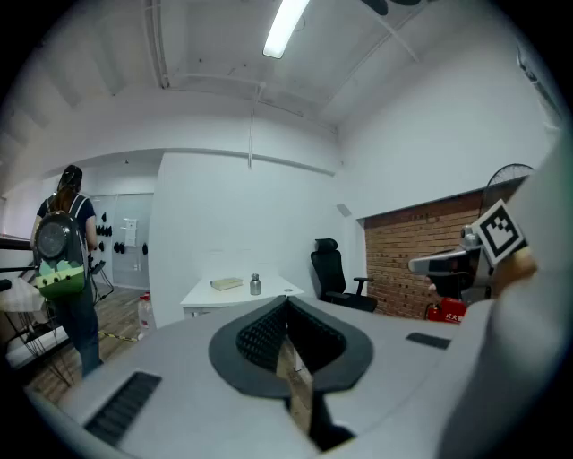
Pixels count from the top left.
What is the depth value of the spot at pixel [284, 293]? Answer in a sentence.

That's 0.9 m.

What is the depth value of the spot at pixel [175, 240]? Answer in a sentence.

That's 1.1 m.

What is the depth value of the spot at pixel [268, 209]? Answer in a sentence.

That's 1.5 m.

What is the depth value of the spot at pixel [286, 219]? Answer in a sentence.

That's 1.6 m.

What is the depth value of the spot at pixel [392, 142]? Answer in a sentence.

That's 1.2 m.

